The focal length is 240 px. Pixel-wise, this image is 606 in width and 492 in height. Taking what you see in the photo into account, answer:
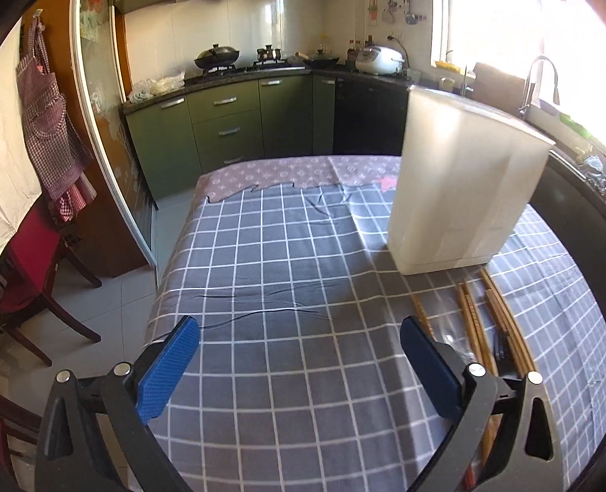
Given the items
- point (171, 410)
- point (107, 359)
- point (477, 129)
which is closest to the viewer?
point (477, 129)

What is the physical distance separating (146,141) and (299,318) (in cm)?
158.1

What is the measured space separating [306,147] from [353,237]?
1.75m

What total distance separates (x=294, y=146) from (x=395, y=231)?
172.7 cm

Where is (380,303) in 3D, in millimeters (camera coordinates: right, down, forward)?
(66, 48, 194)

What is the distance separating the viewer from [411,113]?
148mm

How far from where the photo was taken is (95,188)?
0.76 metres

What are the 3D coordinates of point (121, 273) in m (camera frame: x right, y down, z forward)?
(-1.042, 0.153, 1.104)

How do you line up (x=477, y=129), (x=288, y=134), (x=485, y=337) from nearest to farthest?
(x=477, y=129) → (x=485, y=337) → (x=288, y=134)

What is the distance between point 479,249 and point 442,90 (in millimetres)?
1342

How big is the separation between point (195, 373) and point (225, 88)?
1580 mm

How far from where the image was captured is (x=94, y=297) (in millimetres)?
986

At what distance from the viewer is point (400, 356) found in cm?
16.0

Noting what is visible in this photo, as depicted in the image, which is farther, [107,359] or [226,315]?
[107,359]

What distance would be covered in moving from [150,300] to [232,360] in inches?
43.66

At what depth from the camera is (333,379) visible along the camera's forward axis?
151 millimetres

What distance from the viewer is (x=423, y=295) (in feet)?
0.65

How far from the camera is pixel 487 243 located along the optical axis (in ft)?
0.61

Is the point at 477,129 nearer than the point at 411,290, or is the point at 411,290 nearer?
the point at 477,129

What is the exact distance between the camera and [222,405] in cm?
13.6

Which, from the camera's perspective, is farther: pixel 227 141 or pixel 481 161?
pixel 227 141

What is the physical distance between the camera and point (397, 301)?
195mm

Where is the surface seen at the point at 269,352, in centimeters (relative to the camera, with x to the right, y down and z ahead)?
(-2.4, 7.9, 16.6)
